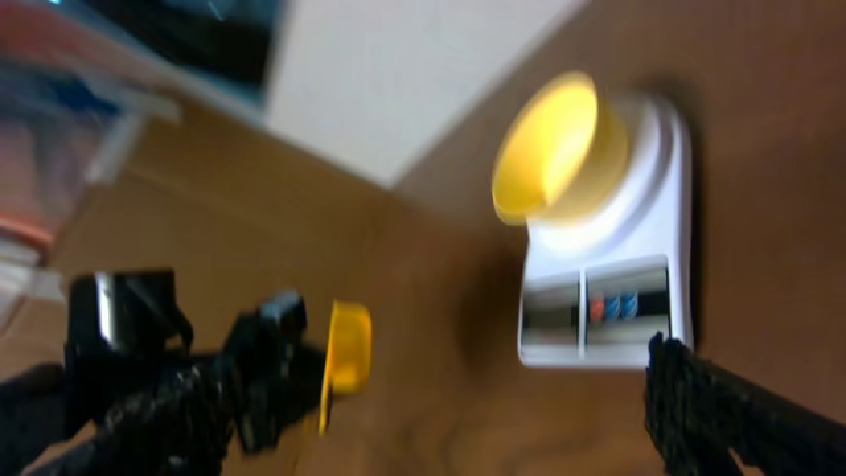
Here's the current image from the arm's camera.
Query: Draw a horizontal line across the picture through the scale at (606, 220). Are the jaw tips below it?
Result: yes
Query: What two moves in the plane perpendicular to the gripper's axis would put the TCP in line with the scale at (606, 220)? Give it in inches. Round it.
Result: right by 5 in, then down by 2 in
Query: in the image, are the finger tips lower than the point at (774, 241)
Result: yes
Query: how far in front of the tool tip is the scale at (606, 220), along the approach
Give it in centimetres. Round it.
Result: about 22 cm
